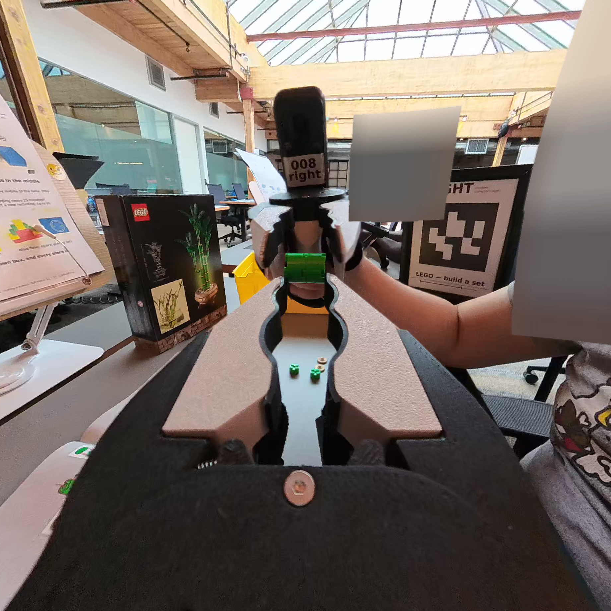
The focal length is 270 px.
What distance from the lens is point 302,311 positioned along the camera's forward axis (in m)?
0.640

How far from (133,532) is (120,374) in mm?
466

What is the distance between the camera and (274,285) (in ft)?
0.399

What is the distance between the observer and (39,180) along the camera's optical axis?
388mm

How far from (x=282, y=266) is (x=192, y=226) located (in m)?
0.356

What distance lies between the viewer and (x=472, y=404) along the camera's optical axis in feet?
0.228

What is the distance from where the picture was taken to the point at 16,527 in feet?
0.762

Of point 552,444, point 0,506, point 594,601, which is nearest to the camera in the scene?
point 594,601

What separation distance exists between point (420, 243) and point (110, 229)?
0.653m

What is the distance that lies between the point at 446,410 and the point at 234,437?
5.4cm

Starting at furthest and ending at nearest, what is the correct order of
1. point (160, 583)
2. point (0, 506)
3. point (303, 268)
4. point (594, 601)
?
point (0, 506) → point (594, 601) → point (303, 268) → point (160, 583)

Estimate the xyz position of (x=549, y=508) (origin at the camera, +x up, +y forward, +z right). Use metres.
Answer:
(-0.206, 0.273, 0.250)

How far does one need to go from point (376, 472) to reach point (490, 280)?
27.49 inches

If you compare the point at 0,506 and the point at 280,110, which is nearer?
the point at 280,110

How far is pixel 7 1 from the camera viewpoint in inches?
77.23

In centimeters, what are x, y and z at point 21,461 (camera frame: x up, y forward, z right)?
(-16.5, 29.0, -30.3)

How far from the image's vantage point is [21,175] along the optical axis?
369 millimetres

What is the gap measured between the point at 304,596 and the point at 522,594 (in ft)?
0.104

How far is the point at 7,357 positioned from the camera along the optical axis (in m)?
0.445

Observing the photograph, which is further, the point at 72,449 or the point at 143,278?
the point at 143,278

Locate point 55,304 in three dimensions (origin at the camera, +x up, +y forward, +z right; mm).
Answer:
(4, 411, -380)

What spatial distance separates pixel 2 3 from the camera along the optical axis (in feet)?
6.345

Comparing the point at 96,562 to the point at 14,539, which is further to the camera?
the point at 14,539
